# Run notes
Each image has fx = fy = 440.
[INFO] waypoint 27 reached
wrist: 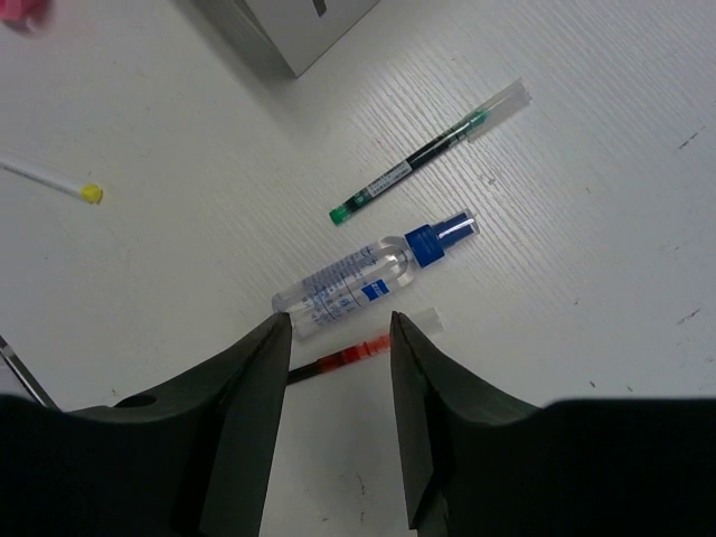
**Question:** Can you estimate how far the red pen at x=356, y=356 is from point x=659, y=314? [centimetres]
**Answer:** 18.7

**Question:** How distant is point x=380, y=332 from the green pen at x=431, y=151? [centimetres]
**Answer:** 11.8

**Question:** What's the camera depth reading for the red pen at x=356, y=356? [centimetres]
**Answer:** 28.0

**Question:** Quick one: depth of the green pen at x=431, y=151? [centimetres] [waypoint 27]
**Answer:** 26.9

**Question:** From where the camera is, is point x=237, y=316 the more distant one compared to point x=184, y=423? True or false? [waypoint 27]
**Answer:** true

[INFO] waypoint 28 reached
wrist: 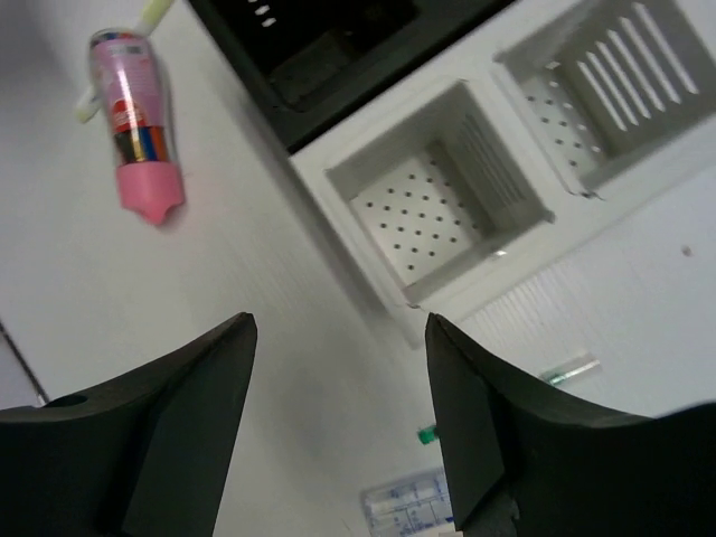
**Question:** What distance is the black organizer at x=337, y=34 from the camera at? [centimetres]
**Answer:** 31.0

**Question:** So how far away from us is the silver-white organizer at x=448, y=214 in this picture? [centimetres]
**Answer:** 30.1

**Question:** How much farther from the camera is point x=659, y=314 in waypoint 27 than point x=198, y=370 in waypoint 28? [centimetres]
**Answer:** 16.5

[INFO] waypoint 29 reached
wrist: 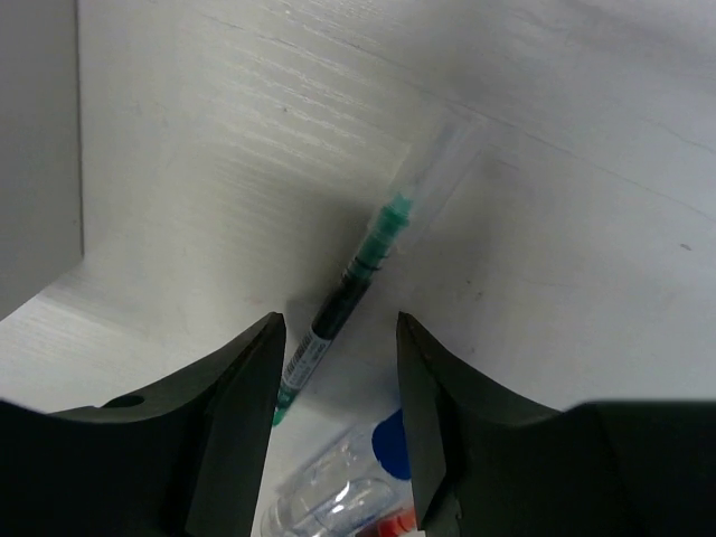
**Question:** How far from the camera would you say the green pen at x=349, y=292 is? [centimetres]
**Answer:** 14.1

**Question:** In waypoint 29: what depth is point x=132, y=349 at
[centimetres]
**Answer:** 18.4

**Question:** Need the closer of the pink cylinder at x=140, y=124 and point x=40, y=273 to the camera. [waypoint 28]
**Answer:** pink cylinder at x=140, y=124

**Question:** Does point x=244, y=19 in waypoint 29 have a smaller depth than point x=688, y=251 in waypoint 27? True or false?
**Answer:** true

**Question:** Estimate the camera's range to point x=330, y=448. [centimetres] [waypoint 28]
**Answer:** 34.0

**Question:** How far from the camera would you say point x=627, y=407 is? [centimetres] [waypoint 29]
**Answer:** 3.3

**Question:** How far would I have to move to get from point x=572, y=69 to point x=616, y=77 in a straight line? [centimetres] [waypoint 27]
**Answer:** 2.6

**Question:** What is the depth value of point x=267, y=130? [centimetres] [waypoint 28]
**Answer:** 33.6

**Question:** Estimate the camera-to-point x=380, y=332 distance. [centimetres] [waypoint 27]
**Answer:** 28.5

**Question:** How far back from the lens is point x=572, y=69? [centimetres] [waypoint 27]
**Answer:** 26.2

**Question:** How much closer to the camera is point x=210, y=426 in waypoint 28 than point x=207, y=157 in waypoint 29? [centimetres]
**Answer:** 2.4

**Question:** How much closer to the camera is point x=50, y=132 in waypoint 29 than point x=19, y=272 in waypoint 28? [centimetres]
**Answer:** 23.8

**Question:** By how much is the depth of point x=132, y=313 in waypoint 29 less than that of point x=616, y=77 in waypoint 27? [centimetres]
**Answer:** 8.6

